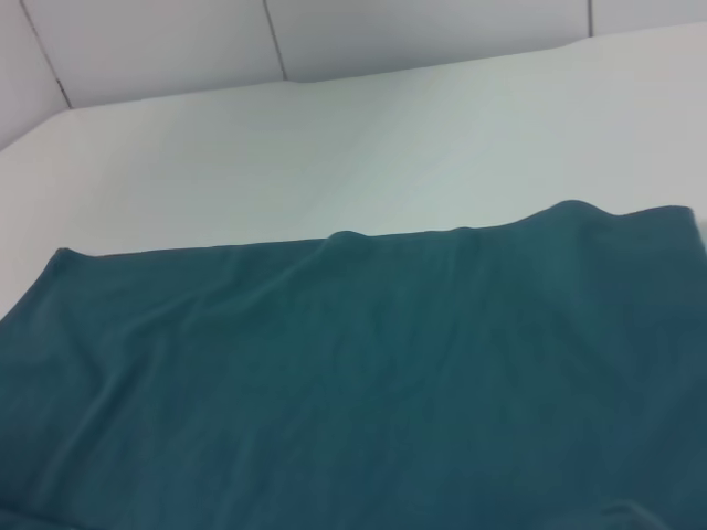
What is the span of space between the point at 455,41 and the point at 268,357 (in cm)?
54.0

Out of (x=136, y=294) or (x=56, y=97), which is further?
(x=56, y=97)

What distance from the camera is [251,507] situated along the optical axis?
32.7cm

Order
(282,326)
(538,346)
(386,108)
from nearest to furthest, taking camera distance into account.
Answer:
(538,346), (282,326), (386,108)

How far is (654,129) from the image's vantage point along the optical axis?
0.56 meters

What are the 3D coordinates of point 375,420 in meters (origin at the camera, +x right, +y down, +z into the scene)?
(0.008, 0.080, 0.354)

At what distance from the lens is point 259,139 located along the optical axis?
0.76 meters

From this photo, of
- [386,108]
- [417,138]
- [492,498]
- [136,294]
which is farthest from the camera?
[386,108]

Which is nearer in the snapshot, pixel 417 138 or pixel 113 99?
pixel 417 138

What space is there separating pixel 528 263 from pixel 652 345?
0.344ft

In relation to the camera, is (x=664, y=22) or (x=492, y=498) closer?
(x=492, y=498)

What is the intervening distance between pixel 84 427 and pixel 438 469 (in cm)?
22.0

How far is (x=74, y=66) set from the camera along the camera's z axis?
1.01 metres

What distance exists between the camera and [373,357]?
397 mm

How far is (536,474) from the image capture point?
30.4 centimetres

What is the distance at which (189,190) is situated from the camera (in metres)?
0.68

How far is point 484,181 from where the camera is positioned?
55.1 cm

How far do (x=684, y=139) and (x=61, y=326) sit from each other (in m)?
0.50

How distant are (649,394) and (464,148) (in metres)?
0.34

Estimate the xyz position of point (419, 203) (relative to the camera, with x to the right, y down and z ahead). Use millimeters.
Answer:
(49, -53, 545)

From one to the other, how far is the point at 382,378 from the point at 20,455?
0.717ft

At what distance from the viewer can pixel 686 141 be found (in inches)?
20.84

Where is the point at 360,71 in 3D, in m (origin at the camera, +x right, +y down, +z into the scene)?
(0.002, -0.255, 0.869)
